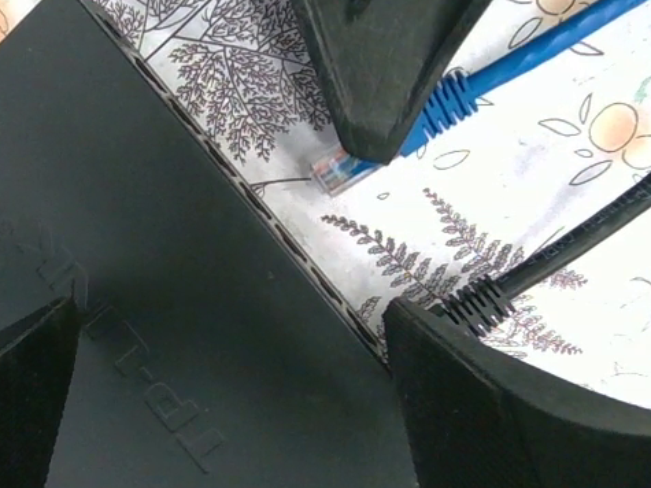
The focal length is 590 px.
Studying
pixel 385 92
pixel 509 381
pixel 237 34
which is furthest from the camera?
pixel 237 34

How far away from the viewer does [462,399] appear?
0.340 ft

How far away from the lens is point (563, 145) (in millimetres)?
163

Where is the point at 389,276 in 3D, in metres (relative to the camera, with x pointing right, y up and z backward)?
(0.017, -0.009, -0.169)

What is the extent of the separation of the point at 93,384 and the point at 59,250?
3.6 centimetres

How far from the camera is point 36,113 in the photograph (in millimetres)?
139

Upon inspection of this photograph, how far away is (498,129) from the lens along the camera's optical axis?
0.535 feet

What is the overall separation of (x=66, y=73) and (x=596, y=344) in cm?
15.7

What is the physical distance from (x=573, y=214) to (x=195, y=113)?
10.6 centimetres

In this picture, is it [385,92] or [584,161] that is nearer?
[385,92]

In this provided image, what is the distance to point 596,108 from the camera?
0.532 feet

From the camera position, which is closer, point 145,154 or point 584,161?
point 145,154

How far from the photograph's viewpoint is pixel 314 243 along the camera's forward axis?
0.551 feet

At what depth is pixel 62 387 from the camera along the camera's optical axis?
0.129 m

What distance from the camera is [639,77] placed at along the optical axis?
0.527 ft

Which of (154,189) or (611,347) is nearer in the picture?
(154,189)

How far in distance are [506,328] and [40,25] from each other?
0.480ft

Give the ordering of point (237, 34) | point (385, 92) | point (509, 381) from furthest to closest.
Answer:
point (237, 34) → point (385, 92) → point (509, 381)

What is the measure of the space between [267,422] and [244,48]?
0.100m

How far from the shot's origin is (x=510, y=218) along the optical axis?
16.6 cm

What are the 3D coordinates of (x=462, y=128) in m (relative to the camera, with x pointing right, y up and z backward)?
(0.036, 0.031, -0.163)

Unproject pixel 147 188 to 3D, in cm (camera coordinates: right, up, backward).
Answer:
(-4.4, 1.4, -14.1)

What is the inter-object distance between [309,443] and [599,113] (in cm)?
11.3
